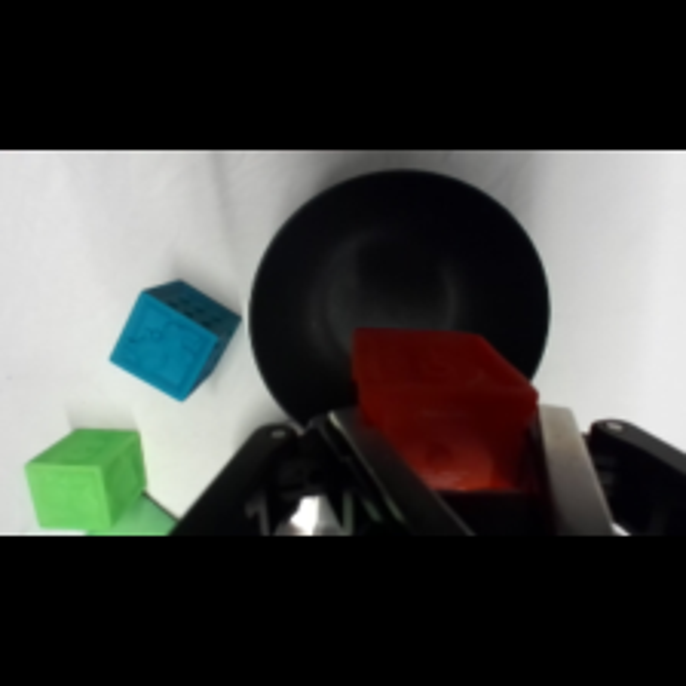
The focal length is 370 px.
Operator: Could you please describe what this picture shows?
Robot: A gripper holds a red block near a round black bowl on a white surface, with blue and green blocks off to the left.
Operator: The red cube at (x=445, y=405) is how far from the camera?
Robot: 10.6 cm
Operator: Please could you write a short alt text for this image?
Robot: Close-up view of a gripper with a block beside a dark bowl, and other colourful blocks nearby.
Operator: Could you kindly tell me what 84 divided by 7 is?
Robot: It is 12.
